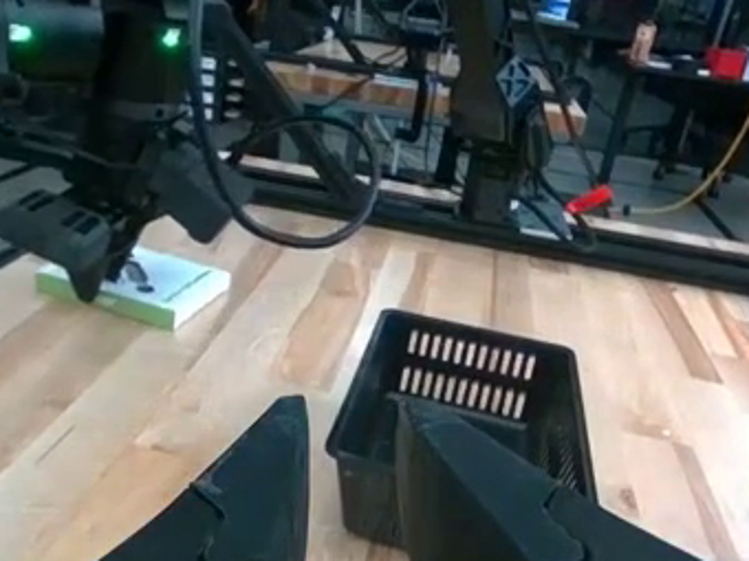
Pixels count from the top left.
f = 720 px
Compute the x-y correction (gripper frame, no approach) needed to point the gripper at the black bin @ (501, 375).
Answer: You'd move 11 cm to the right and 13 cm down.
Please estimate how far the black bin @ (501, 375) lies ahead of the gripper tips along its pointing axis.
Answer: That'd be 28 cm.
